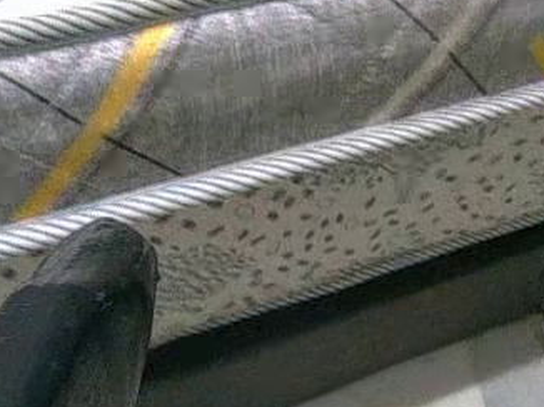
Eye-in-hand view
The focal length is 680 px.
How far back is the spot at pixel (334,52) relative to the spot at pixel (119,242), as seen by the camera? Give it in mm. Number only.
191

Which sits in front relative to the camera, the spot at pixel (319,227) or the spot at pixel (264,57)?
spot at pixel (264,57)

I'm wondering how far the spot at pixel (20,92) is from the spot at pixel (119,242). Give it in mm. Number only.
169

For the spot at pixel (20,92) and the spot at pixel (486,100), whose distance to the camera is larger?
spot at pixel (486,100)

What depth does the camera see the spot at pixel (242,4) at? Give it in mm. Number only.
267

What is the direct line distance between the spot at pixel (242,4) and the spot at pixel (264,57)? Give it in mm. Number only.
22

